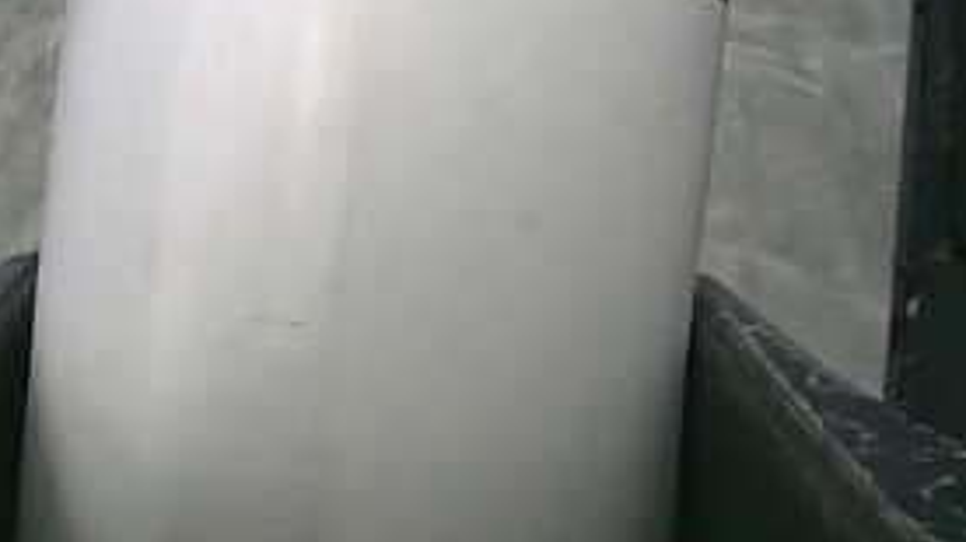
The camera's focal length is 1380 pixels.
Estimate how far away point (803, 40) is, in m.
0.44
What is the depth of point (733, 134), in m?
0.42
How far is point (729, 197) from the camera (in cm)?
40.2
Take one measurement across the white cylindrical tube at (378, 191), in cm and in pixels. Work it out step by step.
Real span ≈ 5.5 cm
Edges: (54, 158), (698, 225)
Apparent span = √((698 − 54)² + (225 − 158)²) = 647 px
